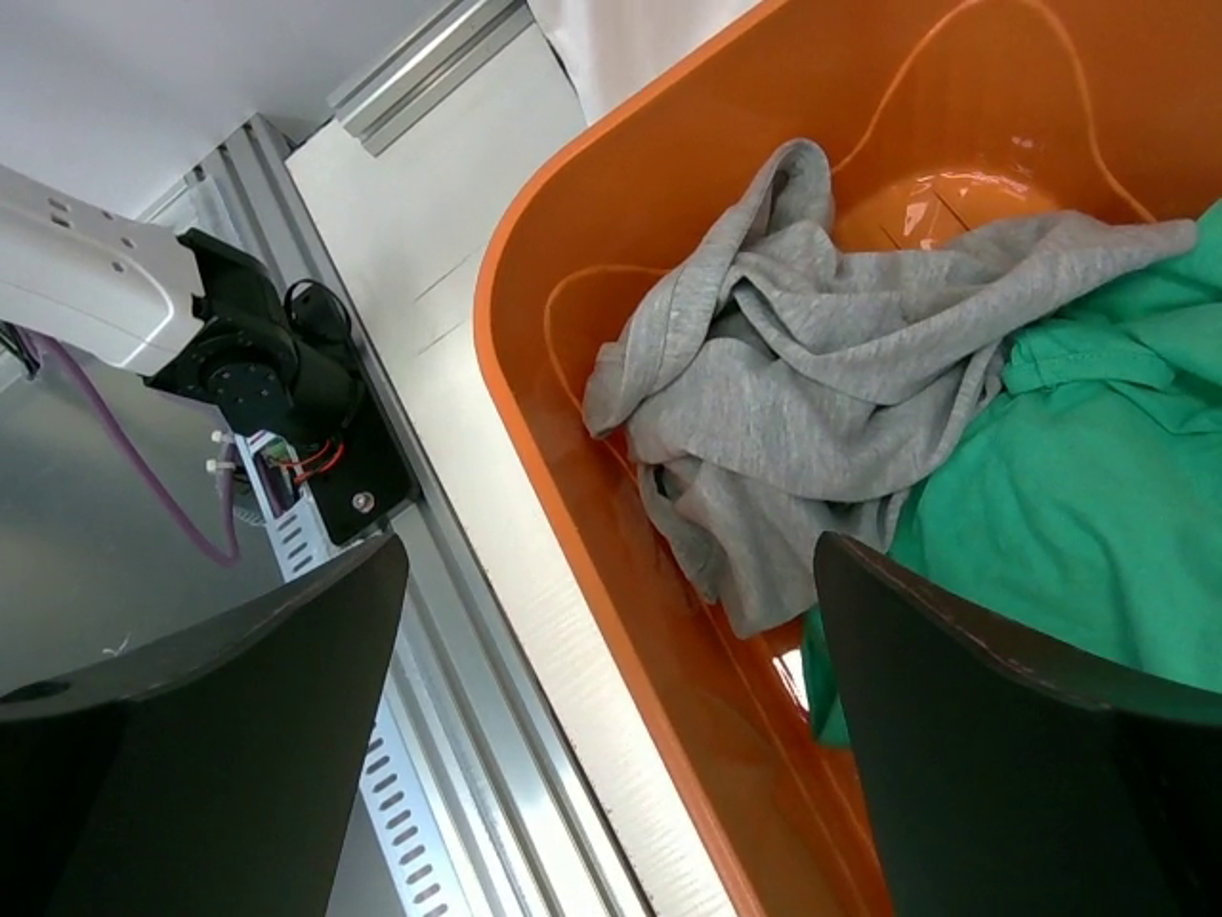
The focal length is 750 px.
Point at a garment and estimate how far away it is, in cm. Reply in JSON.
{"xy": [791, 381], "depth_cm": 27.4}
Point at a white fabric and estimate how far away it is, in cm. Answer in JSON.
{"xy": [613, 46], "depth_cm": 38.4}
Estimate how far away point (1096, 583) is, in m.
0.238
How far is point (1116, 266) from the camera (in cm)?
25.2
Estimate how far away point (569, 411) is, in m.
0.326
